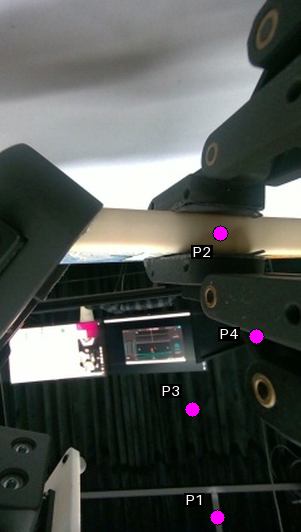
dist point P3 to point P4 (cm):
236.9
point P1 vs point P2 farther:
point P1
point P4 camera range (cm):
6.9
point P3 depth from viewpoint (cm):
213.6
